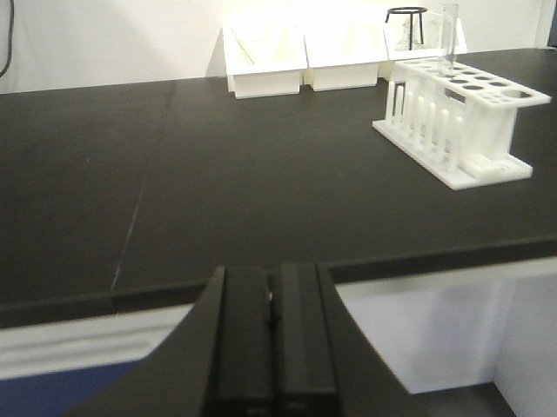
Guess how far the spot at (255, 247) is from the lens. Maybe 41.9 cm.
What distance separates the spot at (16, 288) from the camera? 38.9 cm or so.
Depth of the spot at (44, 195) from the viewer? That's 54.4 cm.
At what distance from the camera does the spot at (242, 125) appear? Maybe 72.6 cm.
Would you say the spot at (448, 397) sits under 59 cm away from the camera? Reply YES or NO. NO
